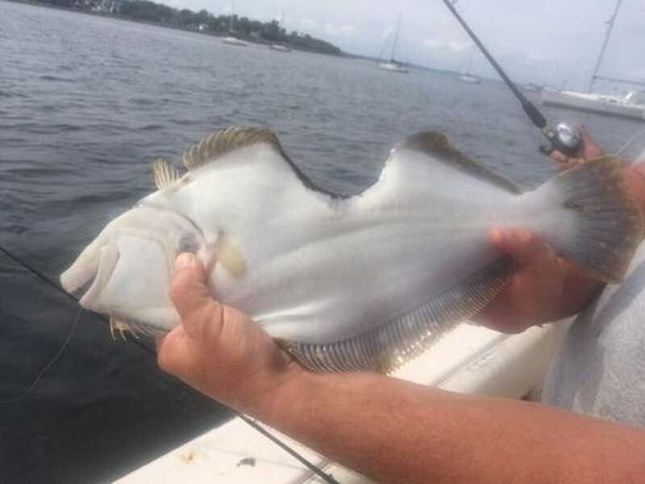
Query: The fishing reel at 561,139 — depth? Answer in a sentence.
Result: The fishing reel at 561,139 sits 176.6 centimeters from the camera.
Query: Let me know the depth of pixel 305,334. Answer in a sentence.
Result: From the viewpoint of this photo, pixel 305,334 is 113.6 centimeters away.
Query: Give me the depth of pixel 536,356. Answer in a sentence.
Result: Pixel 536,356 has a depth from the camera of 202.1 centimeters.
